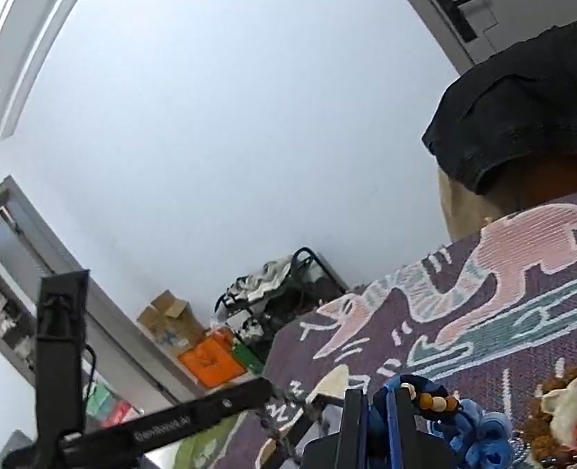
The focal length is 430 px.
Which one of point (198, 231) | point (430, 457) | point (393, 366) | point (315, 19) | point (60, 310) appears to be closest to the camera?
point (430, 457)

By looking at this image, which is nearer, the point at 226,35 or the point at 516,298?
the point at 516,298

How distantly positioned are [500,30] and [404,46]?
0.369 meters

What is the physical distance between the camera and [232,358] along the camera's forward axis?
8.488 feet

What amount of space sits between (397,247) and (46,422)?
1.867 m

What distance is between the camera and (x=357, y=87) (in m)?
1.640

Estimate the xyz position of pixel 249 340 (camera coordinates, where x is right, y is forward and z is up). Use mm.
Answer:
(-222, 2273, -567)

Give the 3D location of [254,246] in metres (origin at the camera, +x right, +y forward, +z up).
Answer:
(-0.179, 2.223, -0.059)

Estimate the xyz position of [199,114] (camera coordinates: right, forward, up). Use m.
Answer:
(-0.434, 1.950, 0.569)

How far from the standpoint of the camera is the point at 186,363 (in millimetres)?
2747

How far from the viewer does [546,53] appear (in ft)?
1.833

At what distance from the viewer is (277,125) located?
184.5 cm

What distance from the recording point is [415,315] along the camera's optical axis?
478mm

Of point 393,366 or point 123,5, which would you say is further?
point 123,5

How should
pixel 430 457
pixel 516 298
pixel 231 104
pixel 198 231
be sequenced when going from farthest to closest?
pixel 198 231
pixel 231 104
pixel 516 298
pixel 430 457

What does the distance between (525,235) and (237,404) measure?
0.352m

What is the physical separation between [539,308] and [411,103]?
141.4 cm

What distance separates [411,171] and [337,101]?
426 mm

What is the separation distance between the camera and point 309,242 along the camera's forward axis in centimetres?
209.1

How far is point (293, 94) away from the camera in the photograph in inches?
68.94

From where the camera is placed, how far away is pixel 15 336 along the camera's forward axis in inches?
131.79

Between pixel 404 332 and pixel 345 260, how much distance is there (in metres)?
1.614

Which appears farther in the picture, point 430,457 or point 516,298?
point 516,298
